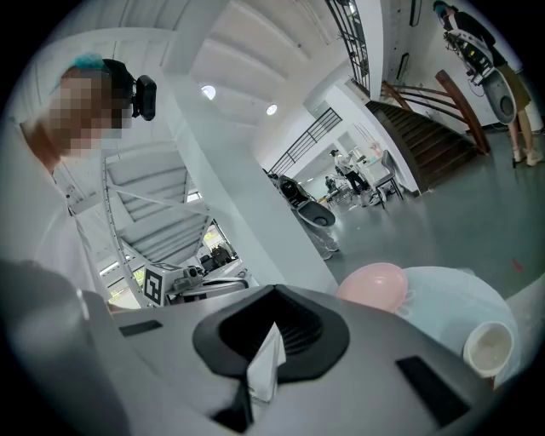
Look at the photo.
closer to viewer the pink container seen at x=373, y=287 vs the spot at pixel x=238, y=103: the pink container seen at x=373, y=287
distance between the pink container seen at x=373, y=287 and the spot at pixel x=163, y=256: 1.62 metres
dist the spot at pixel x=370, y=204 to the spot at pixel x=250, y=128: 5.73 metres
